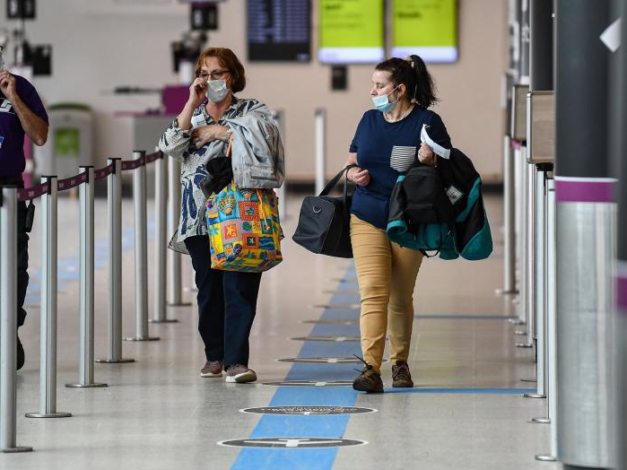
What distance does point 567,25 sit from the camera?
31.3 feet

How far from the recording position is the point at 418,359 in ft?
50.7

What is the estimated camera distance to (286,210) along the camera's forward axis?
1384 inches

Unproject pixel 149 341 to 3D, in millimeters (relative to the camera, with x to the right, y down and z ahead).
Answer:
(-879, 569, 16826)

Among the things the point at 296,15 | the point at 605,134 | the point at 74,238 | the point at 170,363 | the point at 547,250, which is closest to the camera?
the point at 605,134

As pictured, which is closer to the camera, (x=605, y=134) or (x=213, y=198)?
(x=605, y=134)

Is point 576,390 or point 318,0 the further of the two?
point 318,0

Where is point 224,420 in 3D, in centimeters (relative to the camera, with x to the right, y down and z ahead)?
(-34, 72, 1217)

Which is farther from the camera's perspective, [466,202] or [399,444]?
[466,202]

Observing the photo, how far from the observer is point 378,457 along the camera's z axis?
1070 centimetres

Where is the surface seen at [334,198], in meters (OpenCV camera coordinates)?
(0.09, -0.16, 13.48)

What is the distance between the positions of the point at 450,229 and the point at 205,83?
4.44 feet

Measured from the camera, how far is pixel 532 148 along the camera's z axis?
12.4 metres

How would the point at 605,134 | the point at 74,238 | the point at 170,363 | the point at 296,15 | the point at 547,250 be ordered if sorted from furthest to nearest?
the point at 296,15, the point at 74,238, the point at 170,363, the point at 547,250, the point at 605,134

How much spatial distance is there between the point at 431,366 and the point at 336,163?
27.7 meters

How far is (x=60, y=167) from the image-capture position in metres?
41.2

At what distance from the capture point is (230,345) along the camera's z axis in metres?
13.9

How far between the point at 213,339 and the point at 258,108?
1.19m

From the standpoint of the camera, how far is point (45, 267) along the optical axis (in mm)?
11981

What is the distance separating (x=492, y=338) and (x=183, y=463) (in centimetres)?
648

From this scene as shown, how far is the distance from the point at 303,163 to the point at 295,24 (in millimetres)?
2062

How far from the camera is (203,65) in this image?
13.8 meters

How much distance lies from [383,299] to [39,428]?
1947 mm
